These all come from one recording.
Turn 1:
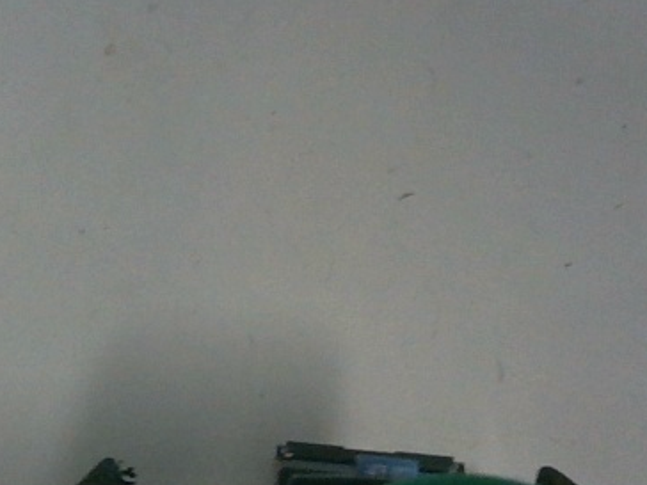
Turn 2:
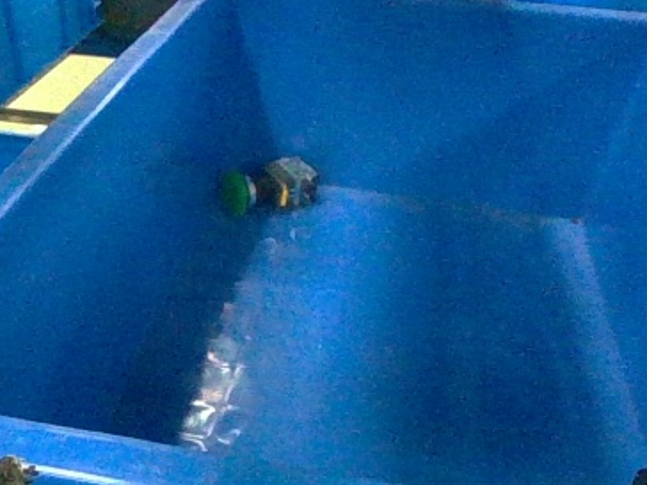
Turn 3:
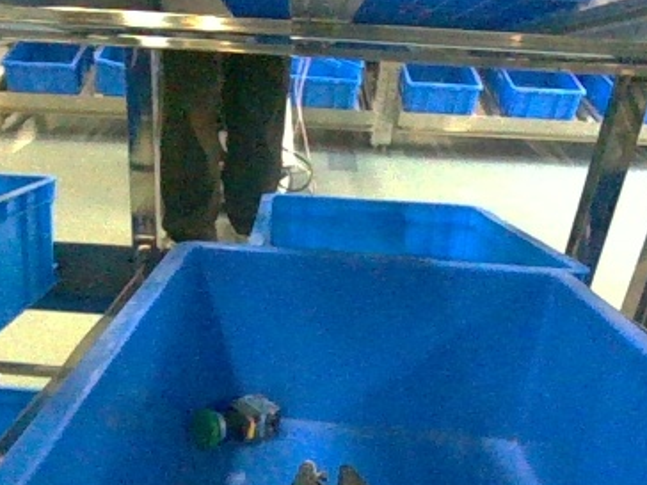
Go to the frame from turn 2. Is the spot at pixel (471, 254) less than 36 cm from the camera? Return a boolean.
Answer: False
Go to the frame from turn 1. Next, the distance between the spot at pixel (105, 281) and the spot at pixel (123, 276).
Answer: 0.3 cm.
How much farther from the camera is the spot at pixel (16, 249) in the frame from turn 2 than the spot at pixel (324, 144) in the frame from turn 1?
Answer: 13.9 cm.
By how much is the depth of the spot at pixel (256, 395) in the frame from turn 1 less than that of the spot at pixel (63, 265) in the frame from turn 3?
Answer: 95.7 cm.
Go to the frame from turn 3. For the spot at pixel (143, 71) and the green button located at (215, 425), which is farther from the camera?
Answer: The spot at pixel (143, 71).
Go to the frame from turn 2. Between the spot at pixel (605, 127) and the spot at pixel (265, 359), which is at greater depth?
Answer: The spot at pixel (605, 127).
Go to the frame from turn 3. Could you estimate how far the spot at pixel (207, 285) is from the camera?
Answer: 64.9 cm.
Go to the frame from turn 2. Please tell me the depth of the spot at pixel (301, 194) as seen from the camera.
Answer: 62.0 cm.
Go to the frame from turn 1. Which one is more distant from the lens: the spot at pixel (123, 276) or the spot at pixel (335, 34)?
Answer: The spot at pixel (335, 34).
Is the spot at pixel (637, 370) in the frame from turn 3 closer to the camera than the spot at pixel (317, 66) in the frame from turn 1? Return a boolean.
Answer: False
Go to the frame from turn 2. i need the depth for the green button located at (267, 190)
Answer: 61.9 cm.
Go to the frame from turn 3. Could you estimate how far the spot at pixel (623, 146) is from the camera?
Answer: 103.9 cm.
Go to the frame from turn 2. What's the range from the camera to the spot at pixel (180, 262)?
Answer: 52.2 cm.
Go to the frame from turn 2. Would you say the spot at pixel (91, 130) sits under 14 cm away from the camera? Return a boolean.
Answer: False
